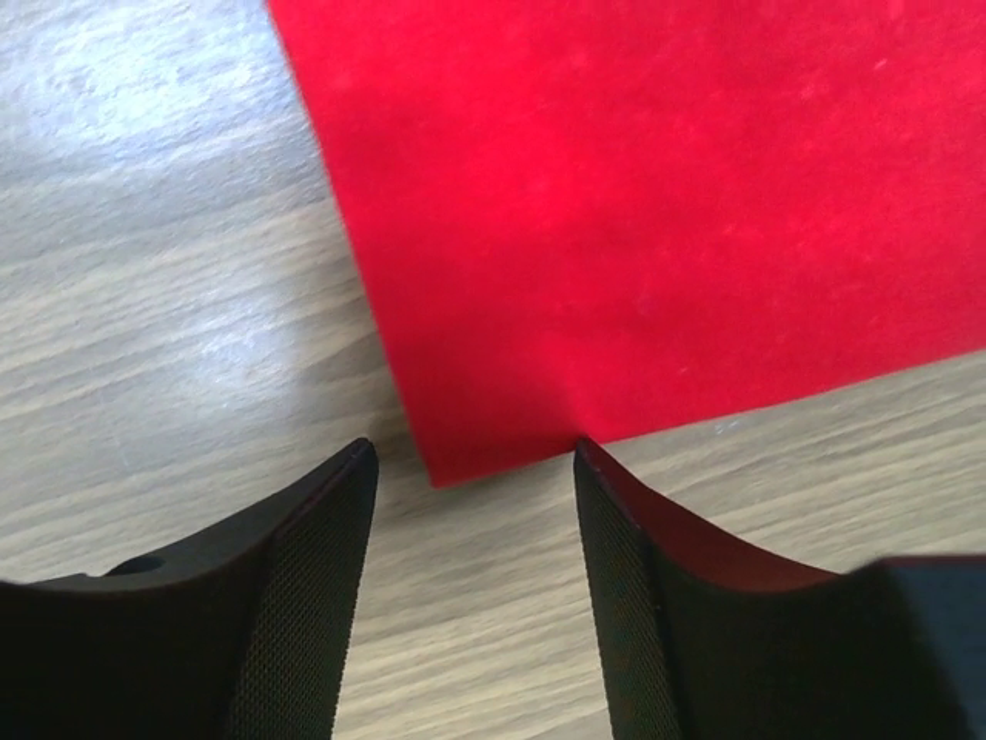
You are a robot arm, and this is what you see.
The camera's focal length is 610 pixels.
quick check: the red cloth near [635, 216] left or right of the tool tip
right
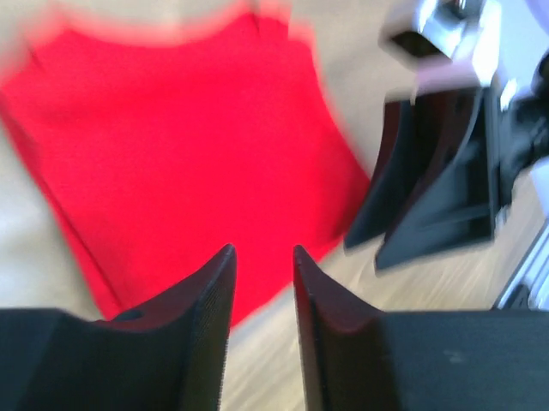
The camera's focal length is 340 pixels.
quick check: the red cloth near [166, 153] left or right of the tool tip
left
